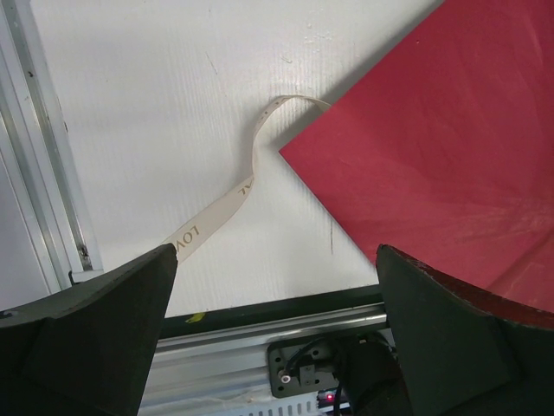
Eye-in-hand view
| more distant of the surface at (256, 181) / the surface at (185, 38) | surface at (256, 181) |
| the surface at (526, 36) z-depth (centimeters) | 27.9 |
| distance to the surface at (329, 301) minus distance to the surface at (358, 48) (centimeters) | 9.0 |
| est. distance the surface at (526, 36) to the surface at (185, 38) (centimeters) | 27.7 |
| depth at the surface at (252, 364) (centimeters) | 35.9 |
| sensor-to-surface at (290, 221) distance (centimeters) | 31.0 |
